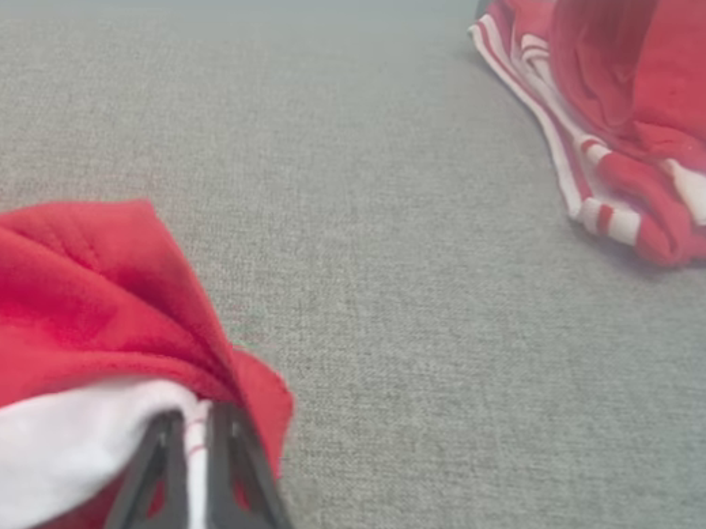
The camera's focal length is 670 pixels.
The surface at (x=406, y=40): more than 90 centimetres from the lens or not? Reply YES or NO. NO
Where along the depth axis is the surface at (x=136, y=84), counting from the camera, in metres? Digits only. 0.271
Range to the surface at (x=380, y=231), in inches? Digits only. 8.4
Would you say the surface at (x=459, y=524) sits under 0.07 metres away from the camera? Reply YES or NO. NO
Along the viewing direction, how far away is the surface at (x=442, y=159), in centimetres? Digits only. 25.2
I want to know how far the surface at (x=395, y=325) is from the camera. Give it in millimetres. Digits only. 181
